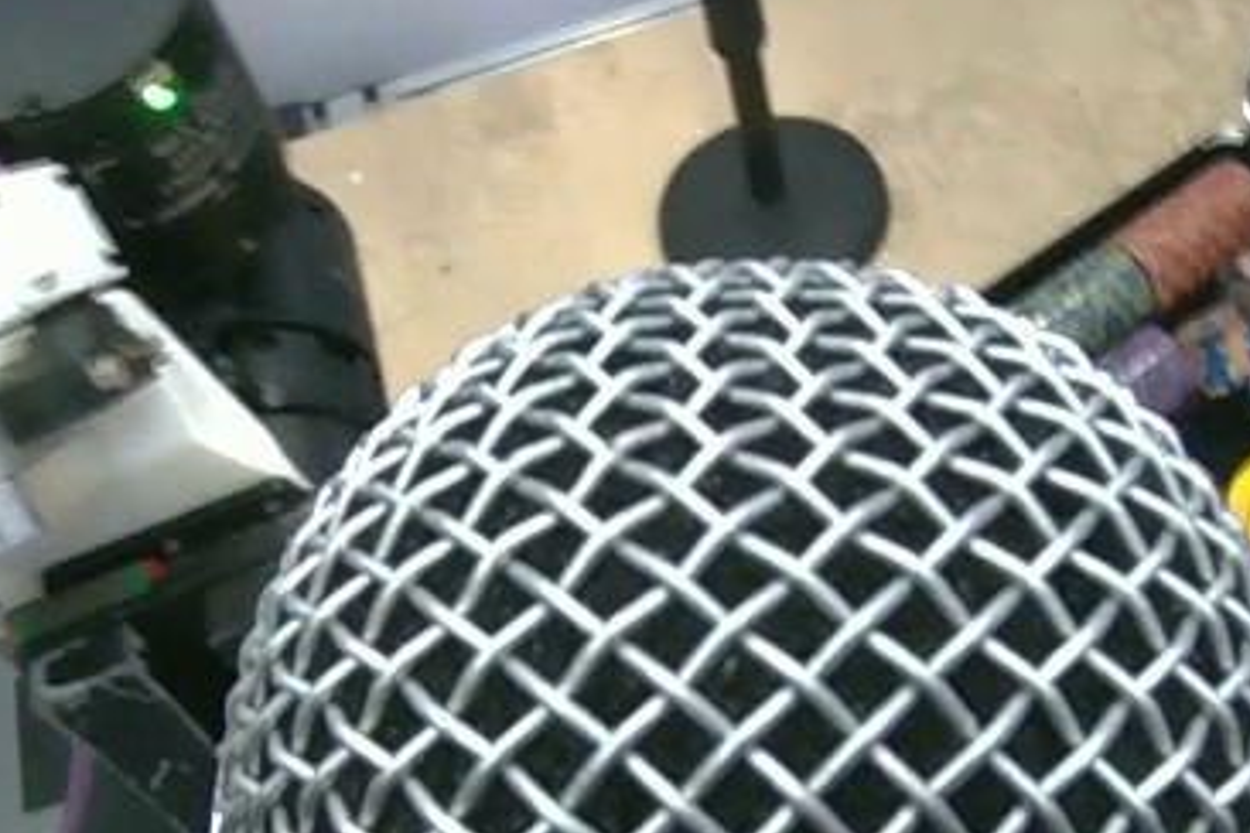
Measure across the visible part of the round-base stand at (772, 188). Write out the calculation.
Actual span: about 10.3 cm
Edges: (666, 190), (885, 186)
Span in the image = sqrt((885 - 666)^2 + (190 - 186)^2) = 219 px
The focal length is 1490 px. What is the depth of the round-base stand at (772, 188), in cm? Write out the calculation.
Distance from the camera = focal length * actual span / span in the image = 1490 * 10.3 / 219 = 70.1 cm
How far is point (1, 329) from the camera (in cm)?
21.0
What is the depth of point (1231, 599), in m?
0.073
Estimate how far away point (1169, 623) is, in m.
0.070
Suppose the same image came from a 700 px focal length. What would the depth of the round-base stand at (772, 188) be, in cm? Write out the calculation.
Distance from the camera = focal length * actual span / span in the image = 700 * 10.3 / 219 = 32.9 cm
